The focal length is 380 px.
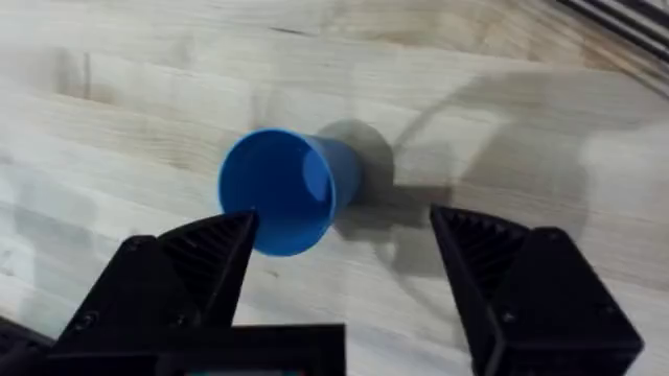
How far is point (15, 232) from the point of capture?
0.449 m

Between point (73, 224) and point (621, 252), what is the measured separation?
511 millimetres

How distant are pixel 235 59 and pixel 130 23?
0.120m

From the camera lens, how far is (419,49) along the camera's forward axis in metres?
0.286

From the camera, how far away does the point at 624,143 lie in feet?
0.836

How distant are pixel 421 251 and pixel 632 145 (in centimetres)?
16.1

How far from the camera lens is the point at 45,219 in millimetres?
431

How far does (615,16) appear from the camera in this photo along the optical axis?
0.810ft

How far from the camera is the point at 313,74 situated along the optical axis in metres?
0.314

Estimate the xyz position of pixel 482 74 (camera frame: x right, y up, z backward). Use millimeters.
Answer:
(103, 78, -276)

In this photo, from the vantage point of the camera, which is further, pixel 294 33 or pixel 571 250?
pixel 294 33

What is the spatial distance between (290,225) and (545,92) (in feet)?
0.658

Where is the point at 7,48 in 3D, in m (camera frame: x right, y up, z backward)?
(-0.359, 0.146, -0.414)

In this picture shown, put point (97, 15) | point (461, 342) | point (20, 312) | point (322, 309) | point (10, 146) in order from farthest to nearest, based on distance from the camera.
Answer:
point (20, 312)
point (10, 146)
point (97, 15)
point (322, 309)
point (461, 342)

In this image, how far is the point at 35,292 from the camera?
45.4 cm

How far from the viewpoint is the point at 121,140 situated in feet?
1.256

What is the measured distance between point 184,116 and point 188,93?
2.2 centimetres

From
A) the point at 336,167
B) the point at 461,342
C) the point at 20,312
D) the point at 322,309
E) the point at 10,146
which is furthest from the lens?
the point at 20,312

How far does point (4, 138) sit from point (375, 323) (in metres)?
0.458

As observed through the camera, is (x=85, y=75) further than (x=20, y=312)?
No

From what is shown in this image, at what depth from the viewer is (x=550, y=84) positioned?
26.3 centimetres

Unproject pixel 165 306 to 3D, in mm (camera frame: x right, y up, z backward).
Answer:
(-55, -40, -122)
